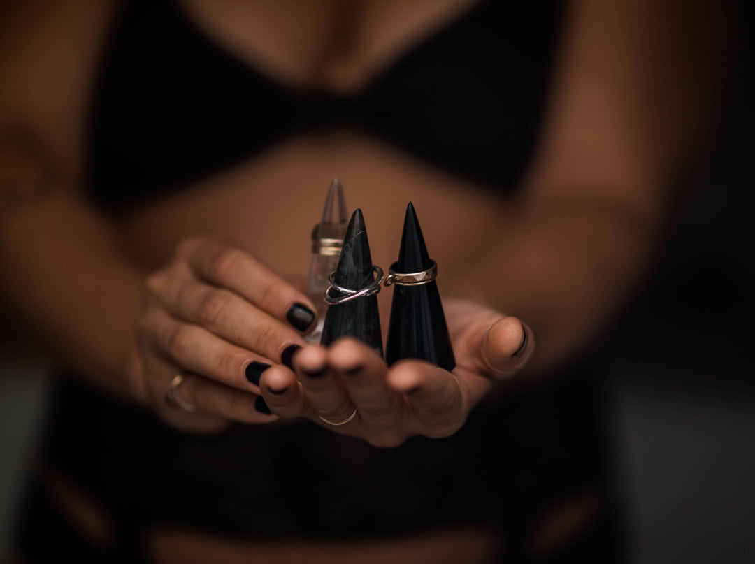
1. Looking at this photo, what's the depth of the clear quartz point? Reply in plain English.
374 mm or so.
2. Looking at this photo, what's the depth of the black obsidian cone at (416, 307)? Reply in plain English.
345 mm or so.
3. Looking at this photo, what's the depth of the silver ring at (351, 292)? Reply in plain English.
334 mm or so.
4. Looking at this photo, what's the depth of the point at (52, 11)? Reply in plain English.
549 mm or so.
5. Looking at this photo, what's the depth of the point at (225, 277)? Reply in plain English.
365 mm or so.
